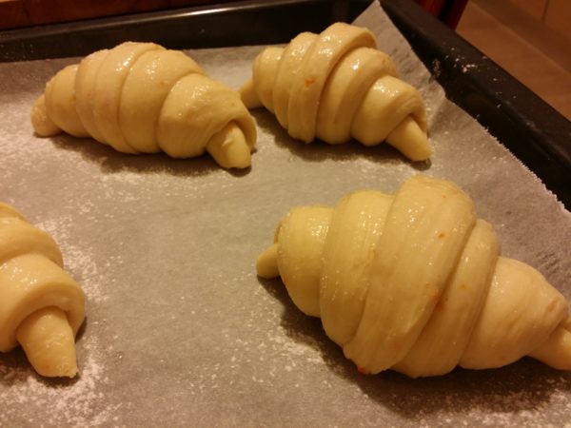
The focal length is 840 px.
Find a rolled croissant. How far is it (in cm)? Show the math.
Location: (147, 105)
Edges: (47, 87), (254, 126)
Apparent size = √((254 - 47)² + (126 - 87)²) = 211 px
Physical size ≈ 11.0 cm
Depth = focal length × physical size / apparent size = 840 × 11.0 / 211 = 43.8 cm
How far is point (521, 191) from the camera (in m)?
0.412
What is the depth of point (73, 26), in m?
0.508
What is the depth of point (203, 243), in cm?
41.0
